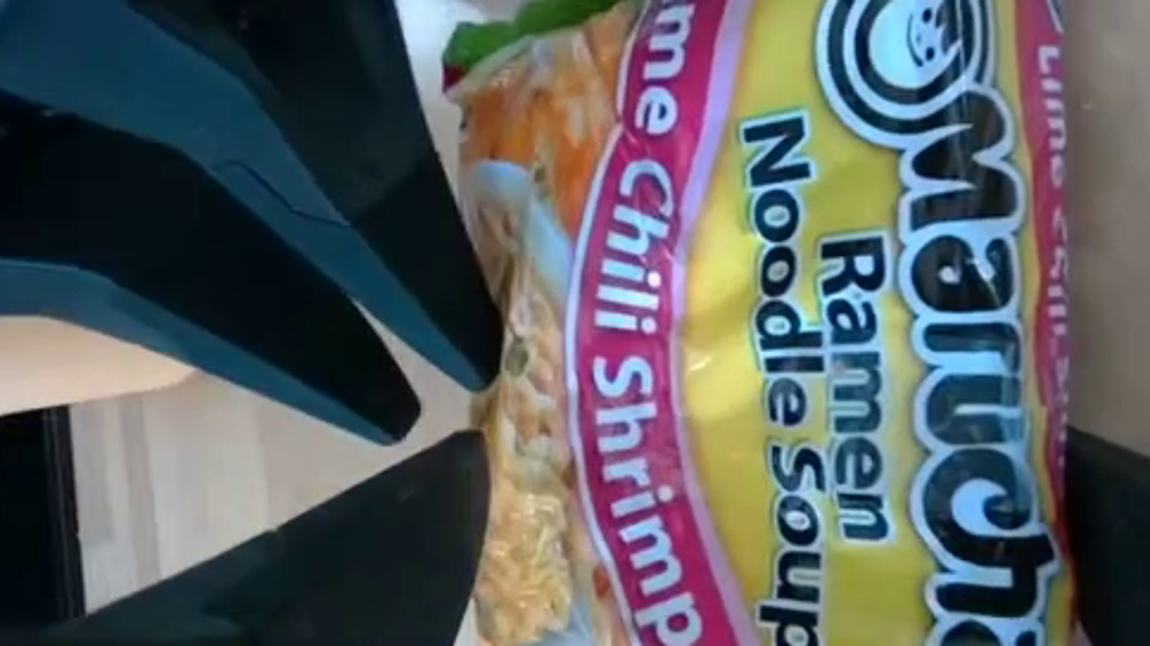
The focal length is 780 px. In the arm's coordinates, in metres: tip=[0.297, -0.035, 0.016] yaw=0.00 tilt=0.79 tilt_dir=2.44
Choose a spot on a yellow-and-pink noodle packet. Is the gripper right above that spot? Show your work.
Yellow-and-pink noodle packet: at (832, 343)
Spot straight below the gripper: (762, 473)
Gap right in the picture ≈ 0.018 m
Gap up in the picture ≈ 0.016 m
Picture right, in the arm's axes = (cos(yaw), sin(yaw)) = (cos(0.00), sin(0.00)) = (1.000, 0.000)
Picture up, in the arm's axes = (-sin(yaw), cos(yaw)) = (0.000, 1.000)
Move = gap right × picture right + gap up × picture up = 0.018 × (1.000, 0.000) + 0.016 × (0.000, 1.000) = (0.018, 0.016) m
Target = tip + move = (0.297, -0.035) + (0.018, 0.016) = (0.315, -0.019) m
Length of the move = √(0.018² + 0.016²) = 0.024 m
Lined up (within 0.02 m)? 0.024 ≥ 0.02, so no
